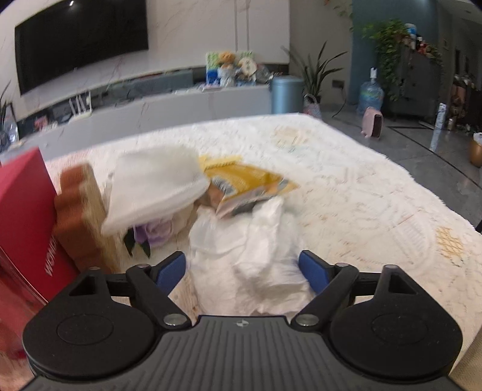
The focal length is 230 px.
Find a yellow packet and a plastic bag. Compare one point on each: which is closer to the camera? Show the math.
Yellow packet: at (238, 186), depth ≈ 19.7 cm
Plastic bag: at (158, 182), depth ≈ 16.9 cm
Compare the depths: 16.9 < 19.7
Closer: plastic bag
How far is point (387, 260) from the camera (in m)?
0.171
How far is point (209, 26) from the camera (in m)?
1.297
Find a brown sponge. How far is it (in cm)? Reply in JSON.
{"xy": [79, 207], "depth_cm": 13.6}
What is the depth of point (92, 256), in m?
0.142
